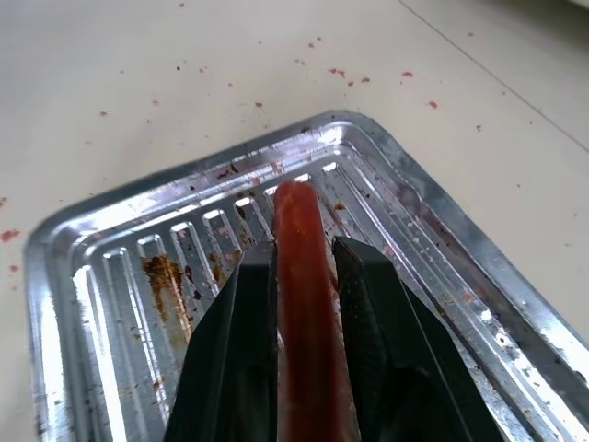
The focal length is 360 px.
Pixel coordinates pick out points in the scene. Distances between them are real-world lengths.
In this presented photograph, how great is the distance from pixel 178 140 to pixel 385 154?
0.310 feet

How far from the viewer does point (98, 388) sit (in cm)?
10.9

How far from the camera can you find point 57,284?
0.411ft

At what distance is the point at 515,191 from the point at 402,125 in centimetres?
5.6

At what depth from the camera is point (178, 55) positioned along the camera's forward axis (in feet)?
0.69

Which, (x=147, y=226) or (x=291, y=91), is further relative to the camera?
(x=291, y=91)

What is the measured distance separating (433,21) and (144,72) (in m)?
0.17

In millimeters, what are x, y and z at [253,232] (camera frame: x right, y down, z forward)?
(-13, 4, 137)

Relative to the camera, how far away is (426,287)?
123 mm

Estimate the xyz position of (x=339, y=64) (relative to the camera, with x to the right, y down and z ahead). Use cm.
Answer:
(2.8, -8.7, 20.2)

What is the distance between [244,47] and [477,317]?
187 millimetres

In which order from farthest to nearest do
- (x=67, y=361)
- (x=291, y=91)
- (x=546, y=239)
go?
(x=291, y=91)
(x=546, y=239)
(x=67, y=361)

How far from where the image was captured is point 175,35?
8.77 inches

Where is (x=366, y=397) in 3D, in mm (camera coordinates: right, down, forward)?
(14, 32, 67)

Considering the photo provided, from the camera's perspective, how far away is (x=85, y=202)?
13.9 cm

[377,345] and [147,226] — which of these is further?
[147,226]

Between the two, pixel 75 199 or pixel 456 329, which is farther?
pixel 75 199

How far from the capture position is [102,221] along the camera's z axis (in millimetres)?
137

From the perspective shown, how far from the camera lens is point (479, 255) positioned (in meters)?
0.12

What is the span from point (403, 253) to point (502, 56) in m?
0.15

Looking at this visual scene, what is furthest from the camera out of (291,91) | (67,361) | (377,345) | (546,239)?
(291,91)

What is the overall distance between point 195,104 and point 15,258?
10.5cm

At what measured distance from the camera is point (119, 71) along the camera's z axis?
8.01 inches
